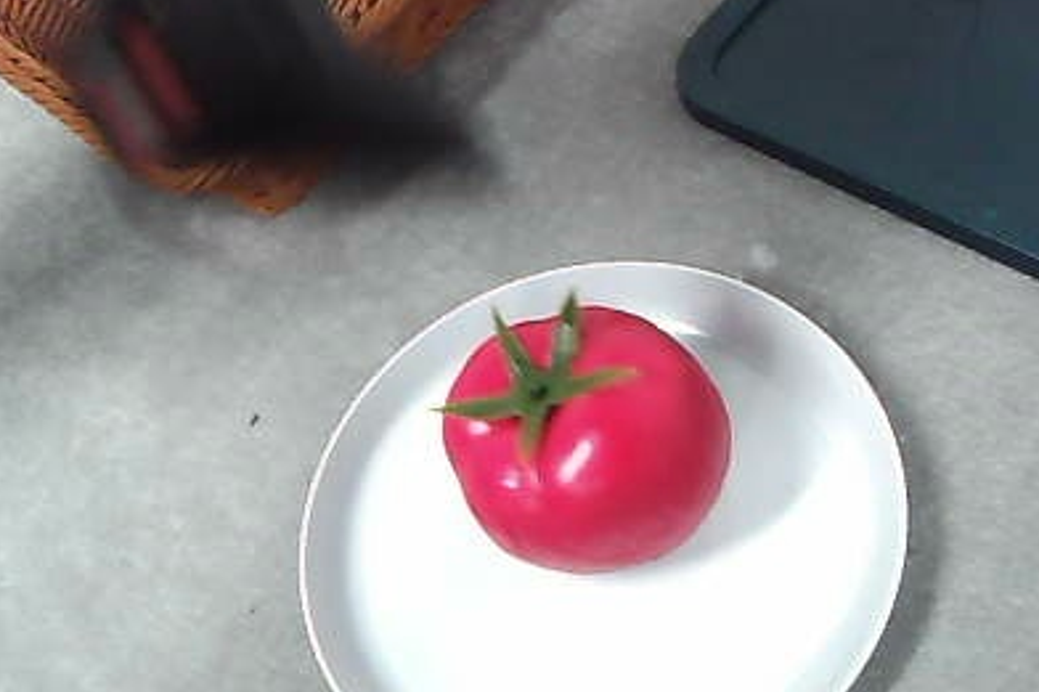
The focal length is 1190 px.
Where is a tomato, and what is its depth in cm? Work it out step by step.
Pixel: (587, 430)
Edges: (466, 362), (702, 519)
Span in the image = sqrt((702 - 466)^2 + (519 - 362)^2) = 283 px
True span ≈ 8.2 cm
Distance from the camera = focal length * true span / span in the image = 1190 * 8.2 / 283 = 34.5 cm
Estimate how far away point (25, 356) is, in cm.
50.7
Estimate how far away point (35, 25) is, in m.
0.529
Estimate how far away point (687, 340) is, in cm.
39.1
